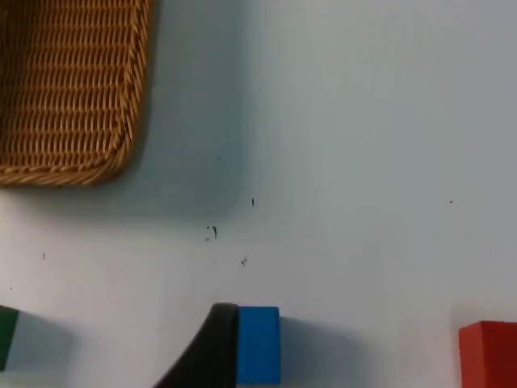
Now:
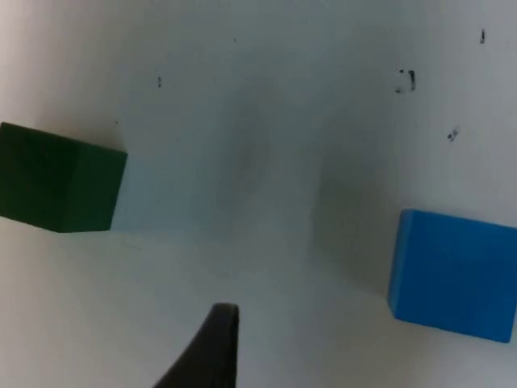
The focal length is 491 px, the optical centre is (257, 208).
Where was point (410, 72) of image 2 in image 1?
[213, 227]
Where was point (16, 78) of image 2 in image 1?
out of view
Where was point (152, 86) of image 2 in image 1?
[37, 259]
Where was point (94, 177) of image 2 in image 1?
out of view
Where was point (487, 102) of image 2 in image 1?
[261, 239]
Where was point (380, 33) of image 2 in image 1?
[191, 206]
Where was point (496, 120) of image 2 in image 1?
[268, 249]
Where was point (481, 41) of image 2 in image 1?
[252, 205]
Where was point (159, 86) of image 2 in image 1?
[43, 258]
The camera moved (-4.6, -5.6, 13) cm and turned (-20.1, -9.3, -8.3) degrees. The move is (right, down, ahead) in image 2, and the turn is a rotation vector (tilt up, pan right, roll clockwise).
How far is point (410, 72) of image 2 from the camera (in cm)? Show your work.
Same point in image 1: (213, 227)
Lens distortion: small
Corrected for the turn = (213, 227) rotated by (20.1, 9.3, 8.3) degrees = (304, 49)
Shift in x = 304 - 410 = -106 px
Pixels from centre = 304 - 257 = 47 px
Depth = (focal length * move right - pixels from centre * move ahead) / shift = (491 * (-4.6) - 47 * 13) / (-106) = (-2258.6 - 611) / (-106) = -2869.6 / (-106) = 27.1 cm
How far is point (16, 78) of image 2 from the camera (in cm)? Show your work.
Same point in image 1: out of view, so can't triangulate
Estimated depth: about 32.1 cm
